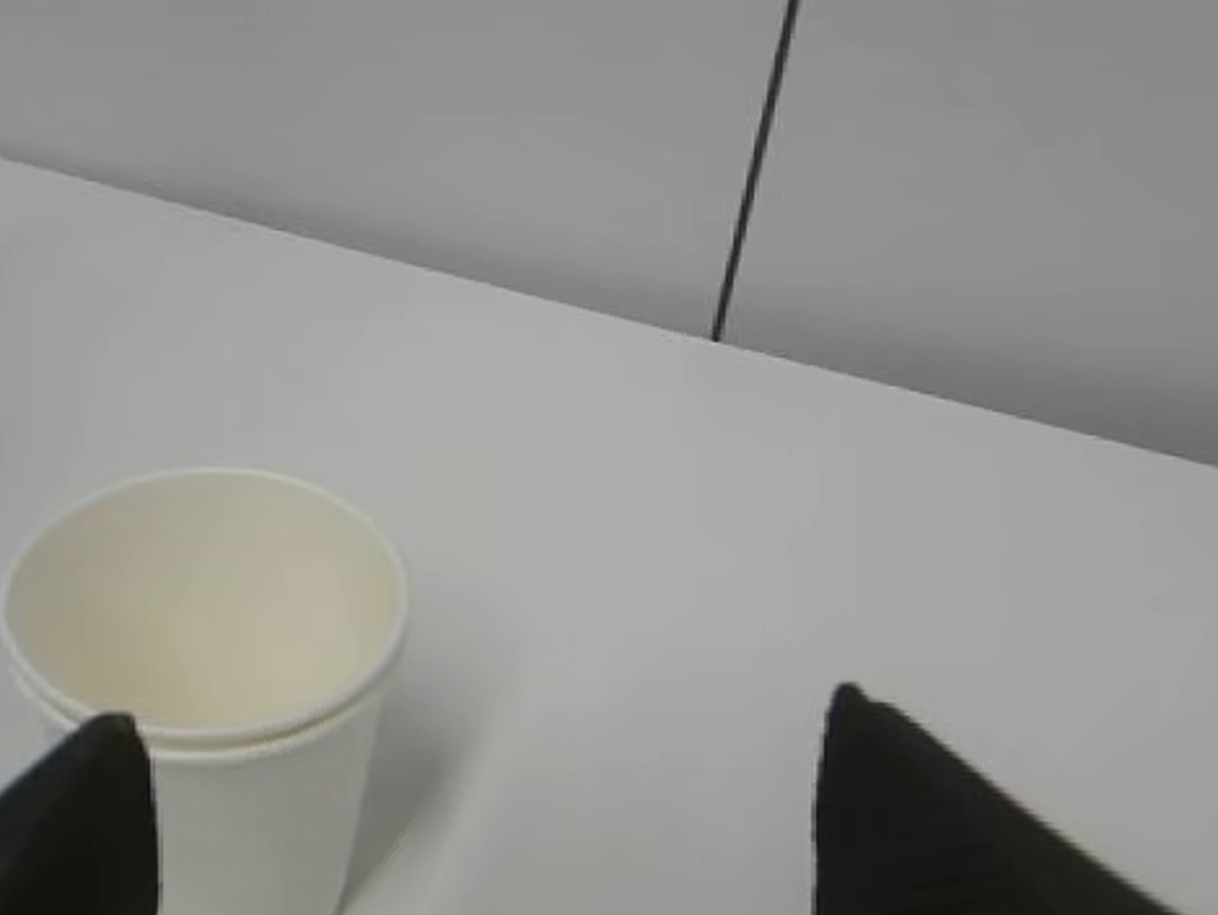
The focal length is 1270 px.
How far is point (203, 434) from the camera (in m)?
0.435
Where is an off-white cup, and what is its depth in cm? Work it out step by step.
Pixel: (226, 605)
Opposite edges: (139, 480), (340, 892)
Apparent span = √((340 − 139)² + (892 − 480)²) = 458 px
Actual span ≈ 9.4 cm
Depth = focal length × actual span / apparent span = 1270 × 9.4 / 458 = 26.1 cm
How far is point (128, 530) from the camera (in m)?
0.257
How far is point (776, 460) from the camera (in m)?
0.460
